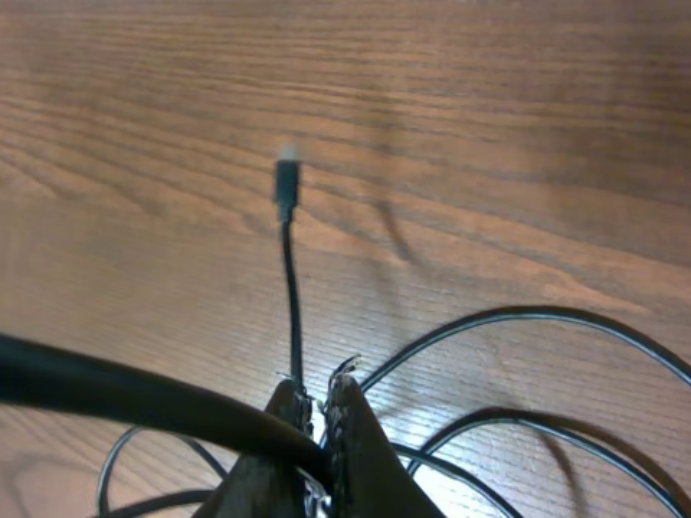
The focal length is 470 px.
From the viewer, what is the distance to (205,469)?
0.279 metres

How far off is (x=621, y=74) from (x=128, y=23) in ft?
1.002

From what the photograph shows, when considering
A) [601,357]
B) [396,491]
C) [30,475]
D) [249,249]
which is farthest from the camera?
[30,475]

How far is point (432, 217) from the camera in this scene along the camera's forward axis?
0.242 metres

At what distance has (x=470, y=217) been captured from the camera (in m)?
0.236

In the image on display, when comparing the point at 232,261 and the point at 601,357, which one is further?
the point at 232,261

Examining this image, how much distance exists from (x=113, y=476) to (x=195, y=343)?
115 mm

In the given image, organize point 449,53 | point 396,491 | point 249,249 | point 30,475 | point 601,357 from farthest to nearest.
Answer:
point 30,475, point 249,249, point 449,53, point 601,357, point 396,491

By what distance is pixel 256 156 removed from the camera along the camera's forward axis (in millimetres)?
278

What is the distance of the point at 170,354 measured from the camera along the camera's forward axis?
0.957ft

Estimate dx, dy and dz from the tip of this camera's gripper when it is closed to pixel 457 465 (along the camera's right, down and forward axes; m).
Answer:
(0.061, 0.067, 0.138)

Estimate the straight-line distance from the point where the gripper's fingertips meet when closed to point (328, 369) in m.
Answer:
0.164

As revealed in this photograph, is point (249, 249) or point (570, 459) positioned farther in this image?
point (249, 249)

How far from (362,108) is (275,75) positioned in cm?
6.0

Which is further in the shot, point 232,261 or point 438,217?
point 232,261

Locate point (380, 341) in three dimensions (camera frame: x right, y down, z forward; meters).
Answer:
(0.018, 0.044, 0.248)

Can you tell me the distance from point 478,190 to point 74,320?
0.933ft

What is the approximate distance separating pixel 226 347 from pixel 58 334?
146mm

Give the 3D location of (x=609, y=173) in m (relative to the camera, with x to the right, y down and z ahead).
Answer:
(0.118, -0.038, 0.218)

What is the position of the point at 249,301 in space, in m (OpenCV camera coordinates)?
(-0.057, 0.025, 0.274)

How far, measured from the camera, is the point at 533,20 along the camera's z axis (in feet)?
0.758

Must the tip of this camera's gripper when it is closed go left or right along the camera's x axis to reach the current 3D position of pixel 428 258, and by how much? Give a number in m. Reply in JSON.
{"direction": "right", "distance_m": 0.049}

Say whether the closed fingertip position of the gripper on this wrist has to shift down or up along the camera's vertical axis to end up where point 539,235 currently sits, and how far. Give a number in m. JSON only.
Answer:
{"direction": "up", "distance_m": 0.046}

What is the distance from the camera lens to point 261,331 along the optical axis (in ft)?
0.889

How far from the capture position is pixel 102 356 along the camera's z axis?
12.18 inches

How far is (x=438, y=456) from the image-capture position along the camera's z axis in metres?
0.236

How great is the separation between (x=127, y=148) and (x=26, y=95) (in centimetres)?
12.0
